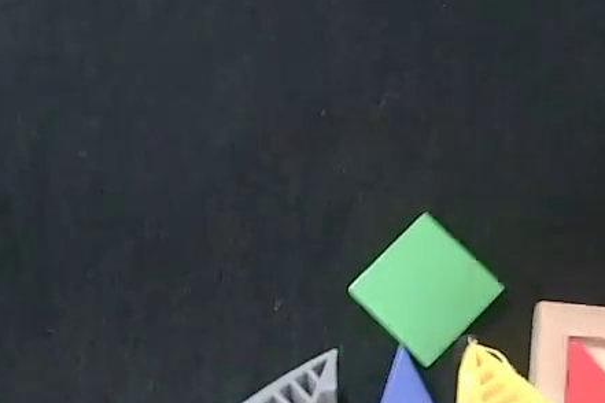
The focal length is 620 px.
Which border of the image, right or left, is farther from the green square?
left
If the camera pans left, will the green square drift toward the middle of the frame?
no
